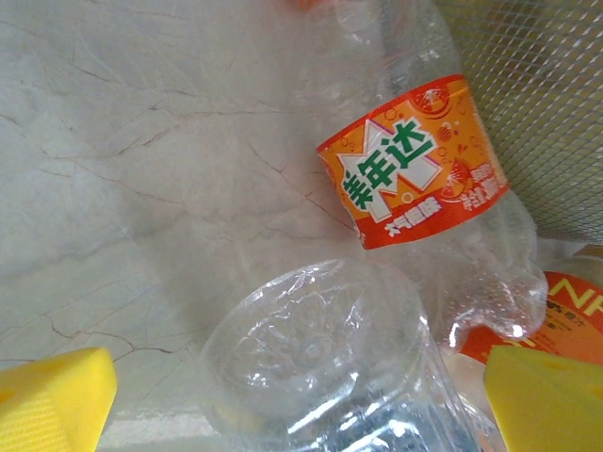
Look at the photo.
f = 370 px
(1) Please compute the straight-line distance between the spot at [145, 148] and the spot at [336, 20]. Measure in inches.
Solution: Approx. 3.3 inches.
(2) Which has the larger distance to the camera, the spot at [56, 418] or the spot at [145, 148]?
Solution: The spot at [145, 148].
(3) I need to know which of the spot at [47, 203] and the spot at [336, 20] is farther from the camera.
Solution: The spot at [336, 20].
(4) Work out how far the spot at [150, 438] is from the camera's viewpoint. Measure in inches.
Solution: Approx. 4.7 inches.
